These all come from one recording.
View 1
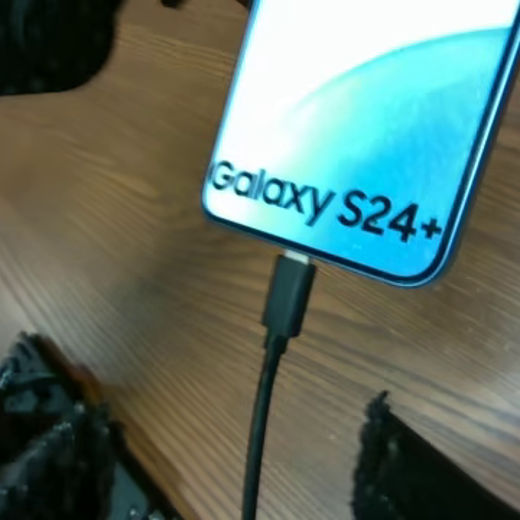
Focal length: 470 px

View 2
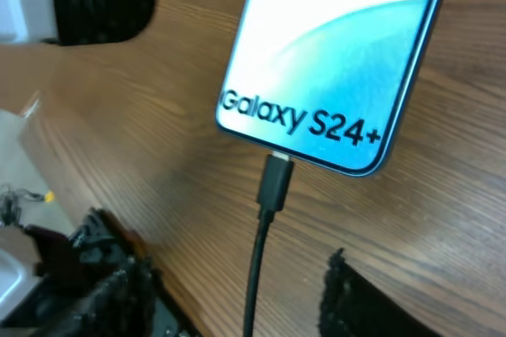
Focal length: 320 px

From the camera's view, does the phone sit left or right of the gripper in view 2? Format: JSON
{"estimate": "right"}
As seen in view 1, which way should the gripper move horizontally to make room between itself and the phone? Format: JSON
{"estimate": "left"}
